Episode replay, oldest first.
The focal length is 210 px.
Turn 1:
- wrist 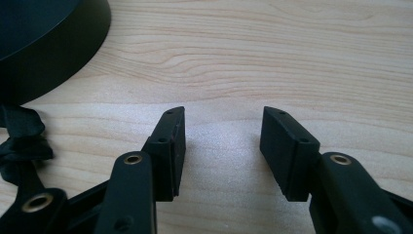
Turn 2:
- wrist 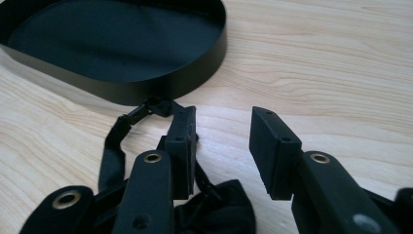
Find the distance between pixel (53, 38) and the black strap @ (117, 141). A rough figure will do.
20 cm.
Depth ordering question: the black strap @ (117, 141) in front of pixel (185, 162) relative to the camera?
No.
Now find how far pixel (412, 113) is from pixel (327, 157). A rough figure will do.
14 cm.
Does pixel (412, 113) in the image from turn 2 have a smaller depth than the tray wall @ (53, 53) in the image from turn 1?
No.
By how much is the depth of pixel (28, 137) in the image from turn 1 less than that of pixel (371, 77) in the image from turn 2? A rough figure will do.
7 cm.
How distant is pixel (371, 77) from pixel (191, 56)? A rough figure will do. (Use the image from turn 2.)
16 cm.
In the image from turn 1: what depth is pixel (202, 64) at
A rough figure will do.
14 cm.
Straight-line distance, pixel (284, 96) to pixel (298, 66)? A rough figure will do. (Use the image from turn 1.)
3 cm.
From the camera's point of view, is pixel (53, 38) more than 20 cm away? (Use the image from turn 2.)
Yes.
